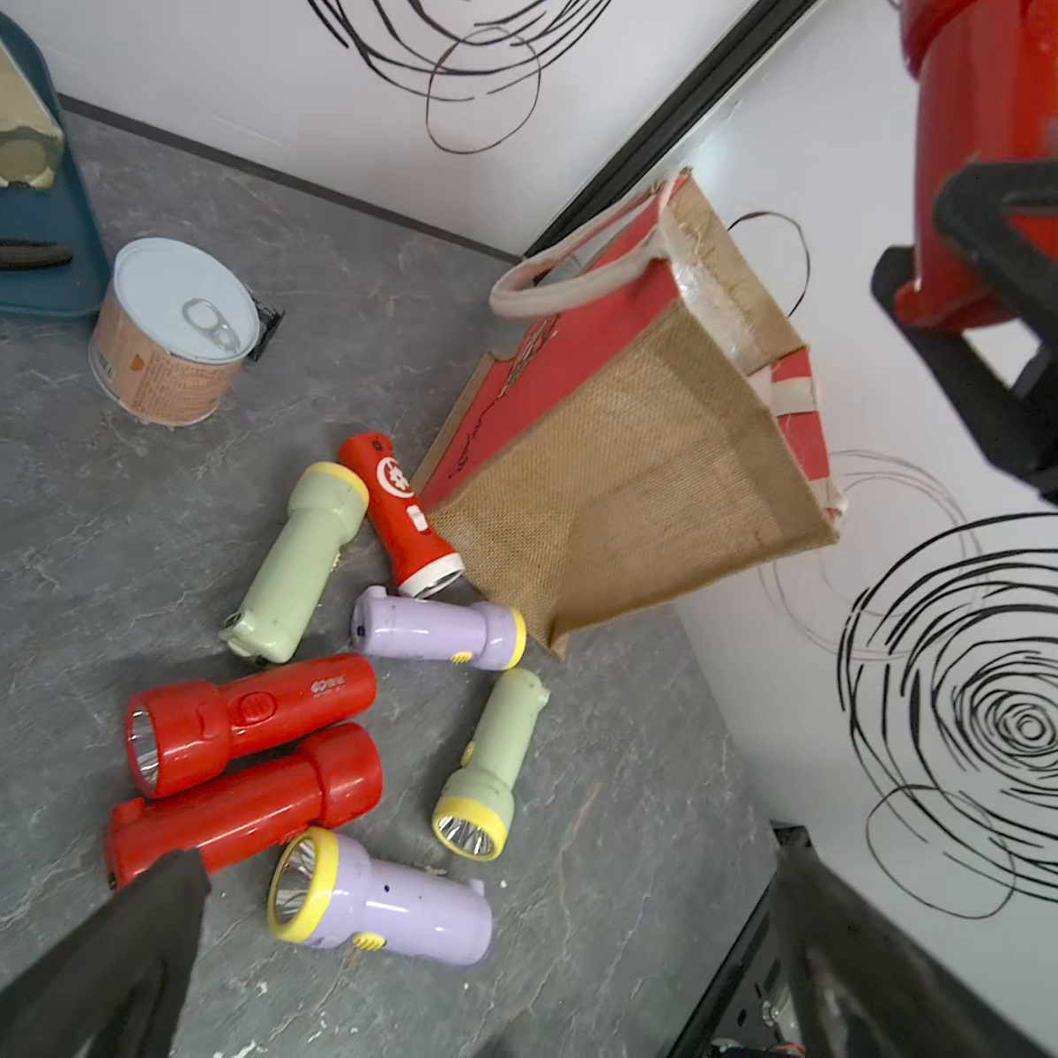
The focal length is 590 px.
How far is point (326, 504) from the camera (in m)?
0.360
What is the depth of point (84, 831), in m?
0.258
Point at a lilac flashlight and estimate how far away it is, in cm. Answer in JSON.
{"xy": [368, 901], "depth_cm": 28.6}
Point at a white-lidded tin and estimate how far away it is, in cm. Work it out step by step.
Position in the image: (174, 336)
Opposite edges: (123, 407), (211, 257)
Size in pixels = √((211 − 123)² + (407 − 257)²) = 174 px
True size ≈ 9.5 cm
Depth = focal length × true size ÷ size in pixels = 590 × 9.5 ÷ 174 = 32.2 cm
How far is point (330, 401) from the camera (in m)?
0.450
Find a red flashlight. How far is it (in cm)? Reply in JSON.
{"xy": [191, 725], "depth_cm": 26.2}
